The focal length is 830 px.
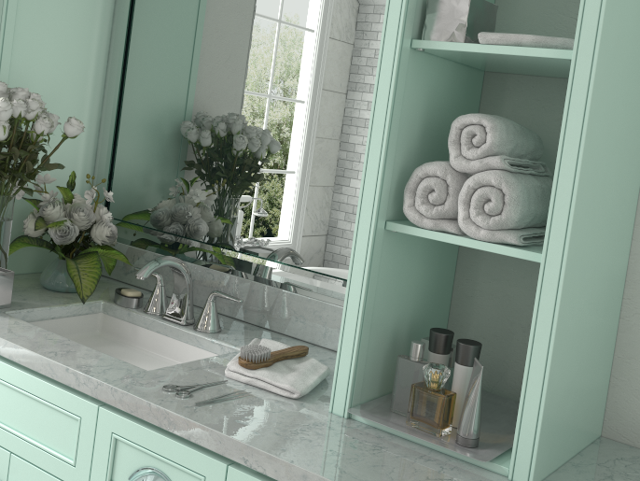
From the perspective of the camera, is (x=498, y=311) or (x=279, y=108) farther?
(x=279, y=108)

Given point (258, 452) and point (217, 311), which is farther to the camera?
point (217, 311)

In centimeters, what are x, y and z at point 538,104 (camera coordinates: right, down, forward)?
(56, -35, 206)

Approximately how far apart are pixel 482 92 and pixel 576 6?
32 cm

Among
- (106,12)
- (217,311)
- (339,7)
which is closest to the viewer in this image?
(339,7)

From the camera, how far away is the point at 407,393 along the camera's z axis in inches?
196

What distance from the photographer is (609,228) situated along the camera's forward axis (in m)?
1.78

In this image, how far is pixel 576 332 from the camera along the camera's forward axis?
67.3 inches

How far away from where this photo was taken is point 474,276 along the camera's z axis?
2.19 m

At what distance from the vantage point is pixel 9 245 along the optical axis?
2693mm

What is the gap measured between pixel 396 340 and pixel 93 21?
1.67 m

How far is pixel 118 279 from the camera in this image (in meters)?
3.00

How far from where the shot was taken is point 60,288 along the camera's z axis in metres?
2.72

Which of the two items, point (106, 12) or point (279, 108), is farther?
point (106, 12)

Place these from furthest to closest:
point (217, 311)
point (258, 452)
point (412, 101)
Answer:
point (217, 311) > point (412, 101) > point (258, 452)

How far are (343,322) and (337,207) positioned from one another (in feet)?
1.98

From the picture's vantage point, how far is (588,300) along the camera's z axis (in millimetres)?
1739

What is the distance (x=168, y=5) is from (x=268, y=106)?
23.1 inches

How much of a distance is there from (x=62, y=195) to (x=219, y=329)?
2.88ft

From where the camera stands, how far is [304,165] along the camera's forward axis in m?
2.51

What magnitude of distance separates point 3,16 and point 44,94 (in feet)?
0.96

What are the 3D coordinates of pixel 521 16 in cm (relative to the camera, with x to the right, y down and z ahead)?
(52, -58, 207)

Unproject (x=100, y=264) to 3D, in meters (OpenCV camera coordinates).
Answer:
(-0.68, 0.07, 2.63)
